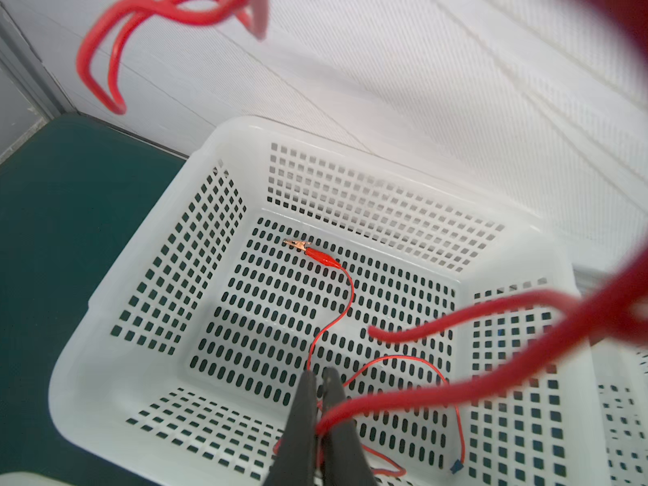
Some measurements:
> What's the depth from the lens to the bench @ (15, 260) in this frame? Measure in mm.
approximately 281 mm
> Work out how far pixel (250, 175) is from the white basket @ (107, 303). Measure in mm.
approximately 180 mm
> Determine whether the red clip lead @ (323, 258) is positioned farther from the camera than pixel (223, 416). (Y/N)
Y
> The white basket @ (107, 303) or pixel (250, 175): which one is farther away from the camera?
pixel (250, 175)
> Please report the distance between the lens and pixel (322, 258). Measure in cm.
approximately 31.5 cm
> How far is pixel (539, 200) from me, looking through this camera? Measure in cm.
approximately 25.2 cm
